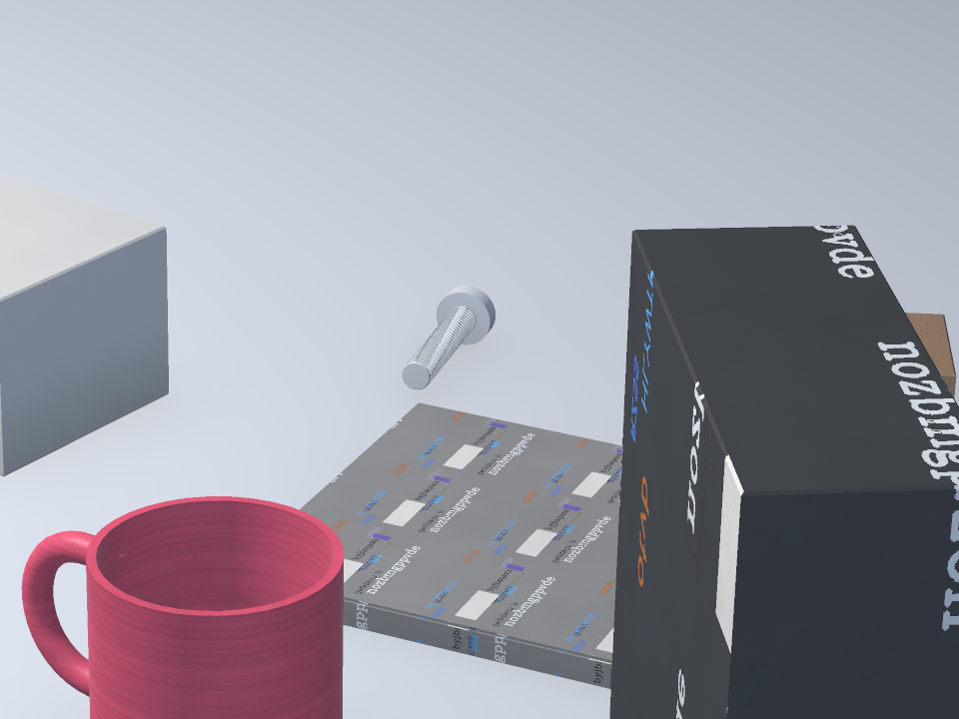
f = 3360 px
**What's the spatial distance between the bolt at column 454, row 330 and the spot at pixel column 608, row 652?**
254 mm

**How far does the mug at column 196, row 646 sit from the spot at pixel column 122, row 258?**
306 mm

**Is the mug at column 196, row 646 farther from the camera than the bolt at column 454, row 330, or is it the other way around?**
The bolt

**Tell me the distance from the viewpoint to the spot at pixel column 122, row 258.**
1262 mm

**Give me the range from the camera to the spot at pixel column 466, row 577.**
1155 mm

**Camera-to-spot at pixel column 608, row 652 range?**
1110 mm

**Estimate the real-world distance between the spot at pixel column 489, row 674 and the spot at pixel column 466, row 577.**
50 mm

